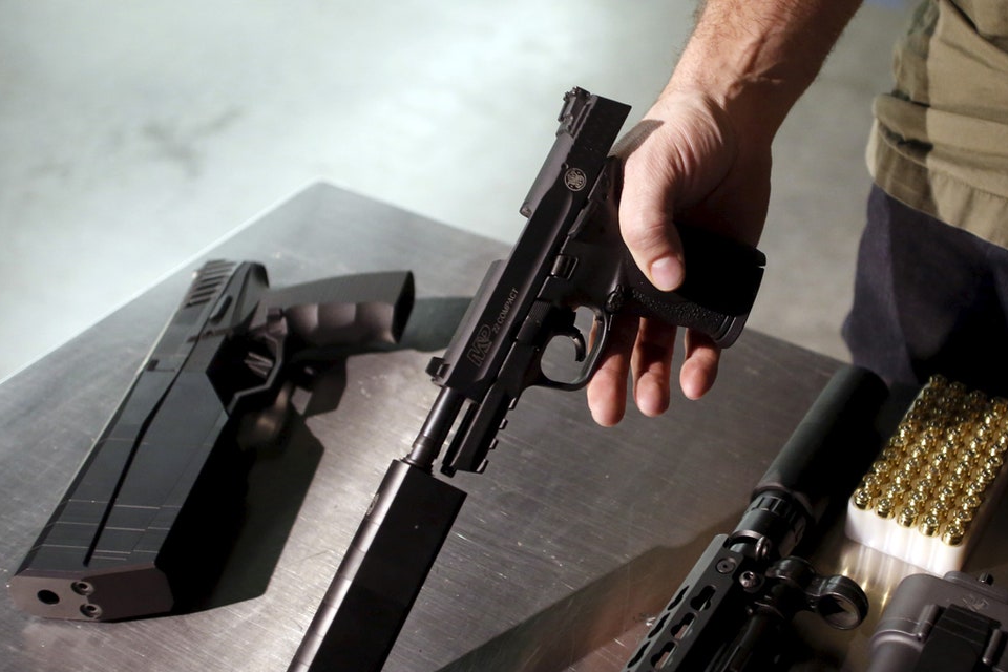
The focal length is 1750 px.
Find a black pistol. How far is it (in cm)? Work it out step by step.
Position in the image: (190, 439)
Edges: (47, 616), (345, 276)
Size in pixels = sqrt((345 - 47)^2 + (616 - 276)^2) = 452 px
Real size ≈ 25.0 cm
Depth = focal length * real size / size in pixels = 1750 * 25.0 / 452 = 96.8 cm
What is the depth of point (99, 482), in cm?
93.6
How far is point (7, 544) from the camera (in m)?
0.93
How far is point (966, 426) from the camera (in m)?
0.97
